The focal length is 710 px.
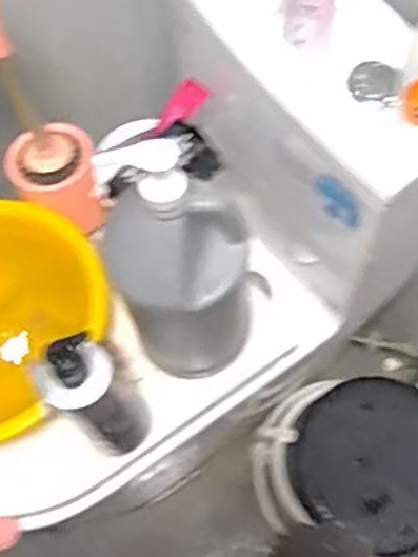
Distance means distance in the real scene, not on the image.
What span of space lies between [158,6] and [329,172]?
0.34m

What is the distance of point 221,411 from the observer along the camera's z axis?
0.91 metres

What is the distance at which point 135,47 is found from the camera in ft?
2.85

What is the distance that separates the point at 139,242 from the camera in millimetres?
649

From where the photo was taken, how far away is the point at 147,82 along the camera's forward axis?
89.3 cm

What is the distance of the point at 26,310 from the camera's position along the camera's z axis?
3.159 feet

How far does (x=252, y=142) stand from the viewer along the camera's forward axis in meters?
0.89

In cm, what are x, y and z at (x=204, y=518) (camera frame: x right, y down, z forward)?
(-0.1, 39.9, 127.6)

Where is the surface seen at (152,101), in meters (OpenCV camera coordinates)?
(-0.073, -0.229, 0.904)

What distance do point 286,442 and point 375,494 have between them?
161mm

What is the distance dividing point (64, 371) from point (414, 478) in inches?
23.90

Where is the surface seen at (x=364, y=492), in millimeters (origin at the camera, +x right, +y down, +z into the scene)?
(225, 300, 1041)

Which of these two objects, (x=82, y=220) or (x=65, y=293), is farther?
(x=65, y=293)

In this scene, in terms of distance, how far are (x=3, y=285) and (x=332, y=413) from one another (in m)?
0.52

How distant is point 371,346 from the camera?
48.80 inches

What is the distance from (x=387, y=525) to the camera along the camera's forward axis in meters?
1.03

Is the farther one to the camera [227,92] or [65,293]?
[65,293]

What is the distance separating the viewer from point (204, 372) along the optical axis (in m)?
0.87

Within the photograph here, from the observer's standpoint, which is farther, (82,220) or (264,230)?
(264,230)

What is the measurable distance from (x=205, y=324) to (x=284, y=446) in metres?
0.45

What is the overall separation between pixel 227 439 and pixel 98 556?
0.883 ft
